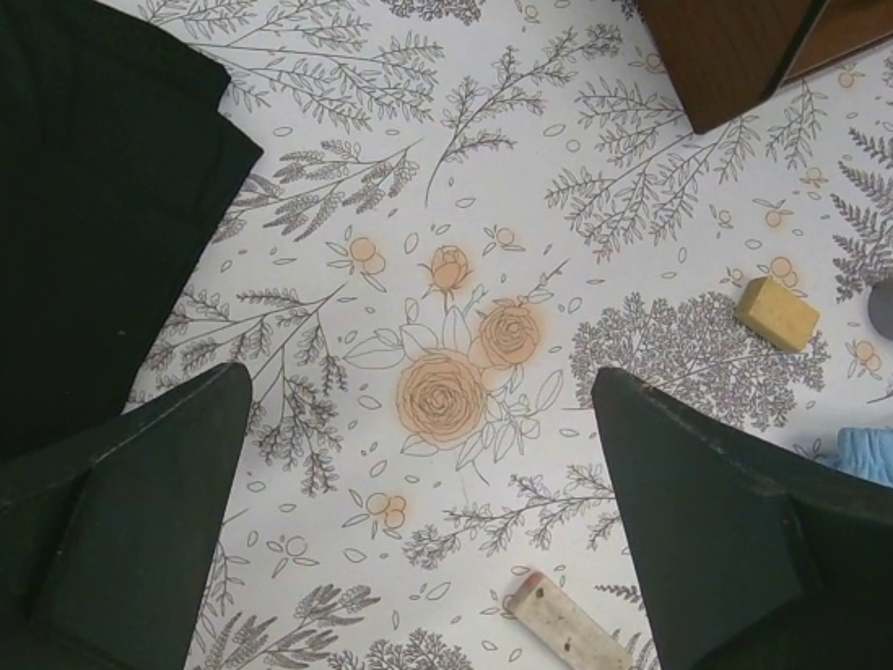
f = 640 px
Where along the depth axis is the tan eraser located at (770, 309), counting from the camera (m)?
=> About 0.291 m
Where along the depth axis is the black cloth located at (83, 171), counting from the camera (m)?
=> About 0.245 m
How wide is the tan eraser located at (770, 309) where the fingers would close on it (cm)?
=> About 2.4 cm
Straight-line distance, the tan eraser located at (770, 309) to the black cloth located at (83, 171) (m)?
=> About 0.299 m
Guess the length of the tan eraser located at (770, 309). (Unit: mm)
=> About 36 mm
